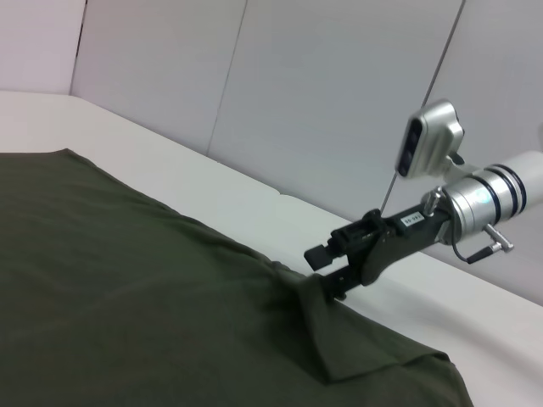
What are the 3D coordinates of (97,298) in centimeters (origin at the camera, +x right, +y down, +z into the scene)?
(-14.8, 8.1, 45.7)

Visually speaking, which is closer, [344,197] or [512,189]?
[512,189]

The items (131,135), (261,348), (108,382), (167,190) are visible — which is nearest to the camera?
(108,382)

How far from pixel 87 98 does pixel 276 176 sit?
18.60 inches

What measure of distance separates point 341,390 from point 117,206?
37.1cm

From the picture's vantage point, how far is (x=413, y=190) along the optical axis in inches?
33.61

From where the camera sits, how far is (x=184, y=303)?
1.600ft

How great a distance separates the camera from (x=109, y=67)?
1.093 meters

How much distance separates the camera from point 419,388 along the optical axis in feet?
1.535

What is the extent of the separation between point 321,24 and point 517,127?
1.166 feet

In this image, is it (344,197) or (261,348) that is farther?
(344,197)

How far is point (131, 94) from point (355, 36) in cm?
48.5

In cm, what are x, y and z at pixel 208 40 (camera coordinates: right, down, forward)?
(-11.0, -31.7, 98.8)

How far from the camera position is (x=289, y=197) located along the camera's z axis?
92.8 centimetres

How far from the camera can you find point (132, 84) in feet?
3.537

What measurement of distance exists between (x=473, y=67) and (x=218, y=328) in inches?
22.61

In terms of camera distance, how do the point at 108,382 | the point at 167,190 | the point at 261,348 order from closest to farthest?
the point at 108,382 < the point at 261,348 < the point at 167,190

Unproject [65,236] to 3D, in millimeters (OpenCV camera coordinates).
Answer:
(-210, 32, 546)

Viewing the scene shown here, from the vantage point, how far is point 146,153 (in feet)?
3.013

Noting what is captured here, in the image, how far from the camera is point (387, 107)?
2.795ft

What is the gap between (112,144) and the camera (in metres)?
0.905

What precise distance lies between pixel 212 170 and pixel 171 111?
0.189 m
